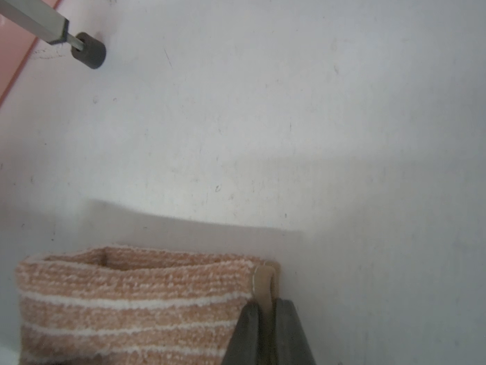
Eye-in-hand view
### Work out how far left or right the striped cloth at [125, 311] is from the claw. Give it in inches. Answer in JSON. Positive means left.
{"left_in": 2}

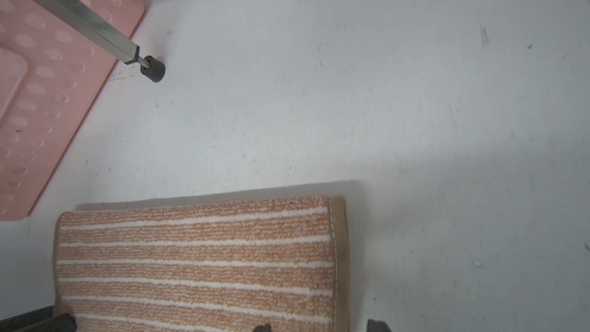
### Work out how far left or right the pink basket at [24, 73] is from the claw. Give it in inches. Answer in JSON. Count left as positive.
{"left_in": 8}

